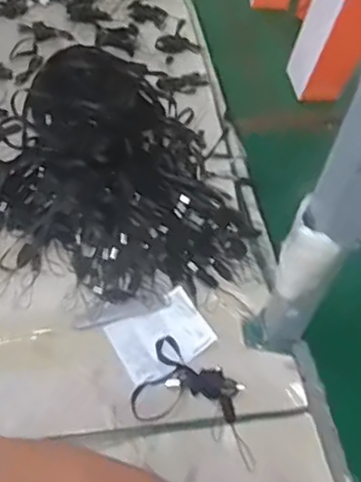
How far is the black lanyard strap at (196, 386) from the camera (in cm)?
53.0
